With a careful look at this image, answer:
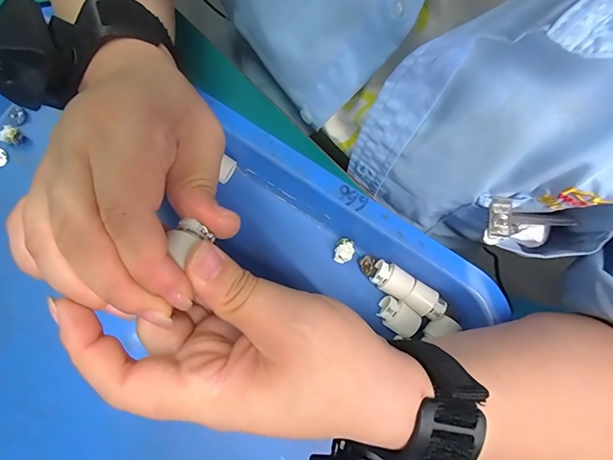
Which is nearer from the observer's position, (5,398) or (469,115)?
(469,115)

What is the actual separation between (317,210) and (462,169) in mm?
101

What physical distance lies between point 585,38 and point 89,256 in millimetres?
177

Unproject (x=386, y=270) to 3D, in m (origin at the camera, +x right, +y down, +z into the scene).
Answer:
(0.057, 0.029, 0.270)

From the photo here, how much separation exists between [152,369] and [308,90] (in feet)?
0.64

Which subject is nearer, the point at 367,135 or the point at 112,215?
the point at 112,215

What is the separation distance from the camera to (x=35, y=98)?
16.8 cm

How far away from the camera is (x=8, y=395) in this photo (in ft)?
0.78

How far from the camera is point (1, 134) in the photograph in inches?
10.00

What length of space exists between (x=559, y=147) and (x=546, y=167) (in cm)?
1.2

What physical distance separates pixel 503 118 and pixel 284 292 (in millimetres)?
138

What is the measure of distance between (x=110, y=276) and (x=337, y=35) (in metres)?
0.18

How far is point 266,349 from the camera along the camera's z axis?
13.8 centimetres

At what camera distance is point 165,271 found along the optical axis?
0.425ft

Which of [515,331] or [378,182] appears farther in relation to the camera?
[378,182]

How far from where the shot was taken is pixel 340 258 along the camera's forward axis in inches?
10.91

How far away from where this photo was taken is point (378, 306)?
283 mm

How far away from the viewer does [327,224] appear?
0.28 meters

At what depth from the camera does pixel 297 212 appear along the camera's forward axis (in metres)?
0.29

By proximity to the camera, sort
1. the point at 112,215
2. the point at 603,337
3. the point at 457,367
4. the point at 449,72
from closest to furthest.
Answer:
the point at 112,215 < the point at 457,367 < the point at 449,72 < the point at 603,337

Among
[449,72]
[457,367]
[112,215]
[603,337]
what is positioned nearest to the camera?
[112,215]

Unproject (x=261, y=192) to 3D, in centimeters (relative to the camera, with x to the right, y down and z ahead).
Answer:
(-3.6, -3.0, 29.0)

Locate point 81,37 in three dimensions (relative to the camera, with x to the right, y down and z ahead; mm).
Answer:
(-118, -101, 182)
